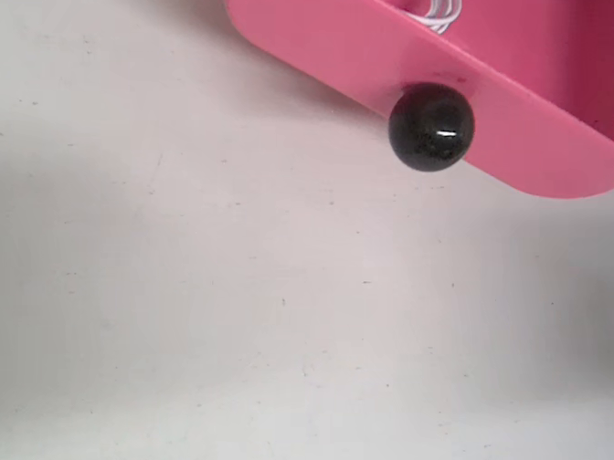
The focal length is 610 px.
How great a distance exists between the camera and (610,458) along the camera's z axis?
362 millimetres

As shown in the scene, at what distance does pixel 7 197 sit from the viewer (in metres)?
0.219

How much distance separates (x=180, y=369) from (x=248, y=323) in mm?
37

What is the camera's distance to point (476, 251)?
1.165 ft

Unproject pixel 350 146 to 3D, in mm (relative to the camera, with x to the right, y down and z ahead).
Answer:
(20, -41, 327)

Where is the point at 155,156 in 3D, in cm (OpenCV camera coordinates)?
(-6.7, -3.0, 26.1)

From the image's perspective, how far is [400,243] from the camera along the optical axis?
0.326 meters

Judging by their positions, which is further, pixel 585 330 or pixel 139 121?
pixel 585 330

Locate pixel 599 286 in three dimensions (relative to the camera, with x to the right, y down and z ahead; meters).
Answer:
(0.172, 0.032, 0.407)

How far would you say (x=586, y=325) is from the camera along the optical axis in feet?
1.268

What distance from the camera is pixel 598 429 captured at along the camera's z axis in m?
0.364

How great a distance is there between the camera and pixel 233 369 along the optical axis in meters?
0.251

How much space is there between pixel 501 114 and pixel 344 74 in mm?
60

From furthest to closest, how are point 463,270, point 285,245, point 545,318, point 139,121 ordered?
point 545,318 > point 463,270 > point 285,245 > point 139,121

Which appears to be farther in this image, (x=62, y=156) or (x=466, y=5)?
(x=466, y=5)

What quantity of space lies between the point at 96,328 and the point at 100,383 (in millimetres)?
20

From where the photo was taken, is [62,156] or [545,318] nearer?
[62,156]

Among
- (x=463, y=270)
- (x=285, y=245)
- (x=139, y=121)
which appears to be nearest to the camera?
(x=139, y=121)

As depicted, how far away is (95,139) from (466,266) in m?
0.206

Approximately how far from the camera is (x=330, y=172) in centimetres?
31.3

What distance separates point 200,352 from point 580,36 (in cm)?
22.5

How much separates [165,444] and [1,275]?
8.5 cm

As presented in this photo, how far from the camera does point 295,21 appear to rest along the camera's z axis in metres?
0.223
